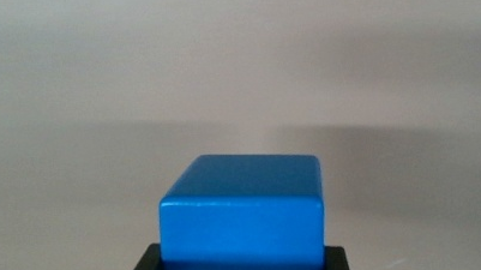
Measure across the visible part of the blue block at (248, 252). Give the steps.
Actual span ≈ 4.8 cm
Opposite edges: (161, 252), (324, 252)
Span in the image = 324 - 161 = 163 px
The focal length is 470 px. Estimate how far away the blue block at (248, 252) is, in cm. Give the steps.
Depth = focal length * actual span / span in the image = 470 * 4.8 / 163 = 13.8 cm
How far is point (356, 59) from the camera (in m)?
0.262
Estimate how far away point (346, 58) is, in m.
0.262
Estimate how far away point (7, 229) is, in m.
0.308
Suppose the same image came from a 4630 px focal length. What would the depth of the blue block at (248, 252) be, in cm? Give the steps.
Depth = focal length * actual span / span in the image = 4630 * 4.8 / 163 = 136.3 cm
